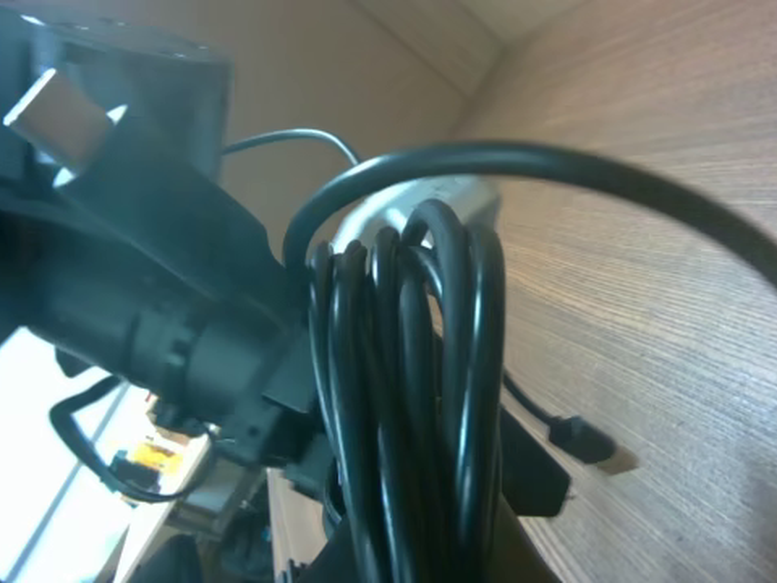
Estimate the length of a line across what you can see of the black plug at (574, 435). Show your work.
Physical size ≈ 3.9 cm
Opposite edges: (553, 421), (607, 457)
Apparent size = √((607 - 553)² + (457 - 421)²) = 65 px
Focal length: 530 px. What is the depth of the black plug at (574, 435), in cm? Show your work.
Distance = focal length · physical size / apparent size = 530 · 3.9 / 65 = 31.8 cm
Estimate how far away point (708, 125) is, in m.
0.373
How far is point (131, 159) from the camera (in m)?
0.146
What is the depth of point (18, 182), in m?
0.166
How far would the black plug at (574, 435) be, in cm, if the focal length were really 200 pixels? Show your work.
Distance = focal length · physical size / apparent size = 200 · 3.9 / 65 = 12.0 cm
